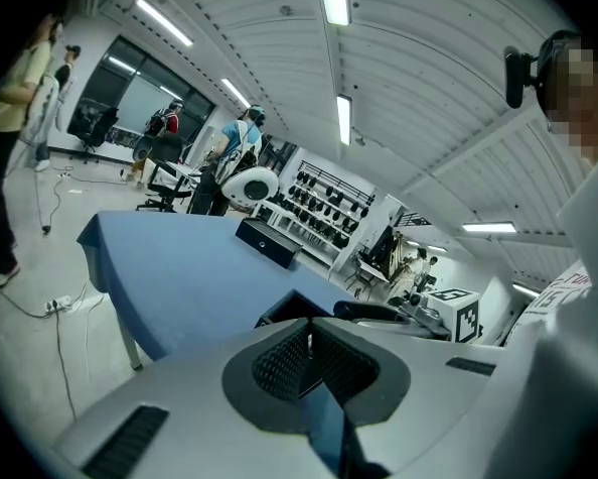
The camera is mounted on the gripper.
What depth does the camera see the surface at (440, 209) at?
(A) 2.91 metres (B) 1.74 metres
A
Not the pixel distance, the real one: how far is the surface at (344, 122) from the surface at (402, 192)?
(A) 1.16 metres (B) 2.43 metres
B
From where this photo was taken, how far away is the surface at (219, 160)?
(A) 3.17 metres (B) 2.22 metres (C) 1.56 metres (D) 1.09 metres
D
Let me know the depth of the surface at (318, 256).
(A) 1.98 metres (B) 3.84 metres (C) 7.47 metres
B
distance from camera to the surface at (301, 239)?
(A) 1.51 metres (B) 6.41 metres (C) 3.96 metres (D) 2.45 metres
C
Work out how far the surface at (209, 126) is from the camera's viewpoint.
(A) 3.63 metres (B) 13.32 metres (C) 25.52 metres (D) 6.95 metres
A
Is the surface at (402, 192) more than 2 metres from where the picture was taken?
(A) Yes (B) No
A
